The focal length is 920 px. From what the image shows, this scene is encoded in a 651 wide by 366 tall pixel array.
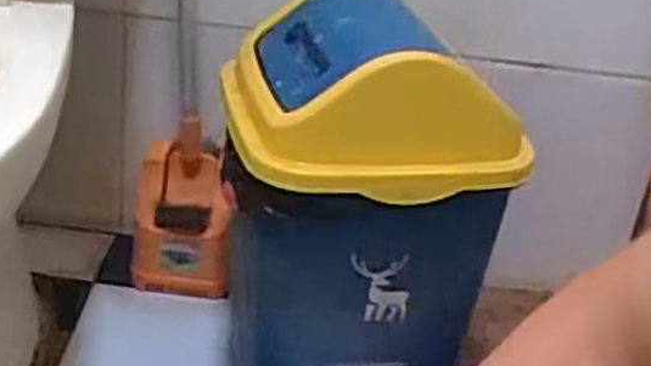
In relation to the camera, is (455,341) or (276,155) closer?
(276,155)

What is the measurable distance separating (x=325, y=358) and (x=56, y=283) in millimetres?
356

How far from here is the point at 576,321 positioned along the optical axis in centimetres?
32.9

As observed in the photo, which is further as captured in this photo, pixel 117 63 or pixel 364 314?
pixel 117 63

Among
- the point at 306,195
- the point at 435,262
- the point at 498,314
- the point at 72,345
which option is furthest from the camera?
the point at 498,314

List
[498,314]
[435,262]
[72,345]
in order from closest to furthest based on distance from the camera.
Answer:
[435,262] → [72,345] → [498,314]

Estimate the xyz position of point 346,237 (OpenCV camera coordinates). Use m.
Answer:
(0.016, 0.042, 0.715)

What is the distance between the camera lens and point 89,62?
39.81 inches

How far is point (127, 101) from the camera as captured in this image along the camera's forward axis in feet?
3.456

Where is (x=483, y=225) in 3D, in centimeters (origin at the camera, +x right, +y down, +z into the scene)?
(12.7, 3.4, 74.4)

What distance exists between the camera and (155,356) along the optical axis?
93.3 centimetres

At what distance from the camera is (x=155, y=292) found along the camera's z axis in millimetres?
1033

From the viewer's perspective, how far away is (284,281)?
747 mm

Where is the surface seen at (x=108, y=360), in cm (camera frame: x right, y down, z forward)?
(-22.1, 18.1, 92.7)

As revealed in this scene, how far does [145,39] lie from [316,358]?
16.19 inches

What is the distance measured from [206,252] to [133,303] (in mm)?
98

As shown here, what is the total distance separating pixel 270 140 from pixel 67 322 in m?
0.396

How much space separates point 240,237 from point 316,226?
72 mm

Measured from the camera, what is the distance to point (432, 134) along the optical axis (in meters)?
0.701

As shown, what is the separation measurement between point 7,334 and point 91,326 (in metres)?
0.086

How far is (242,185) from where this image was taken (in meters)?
0.703

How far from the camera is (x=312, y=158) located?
685mm

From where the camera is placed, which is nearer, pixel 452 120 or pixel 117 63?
pixel 452 120
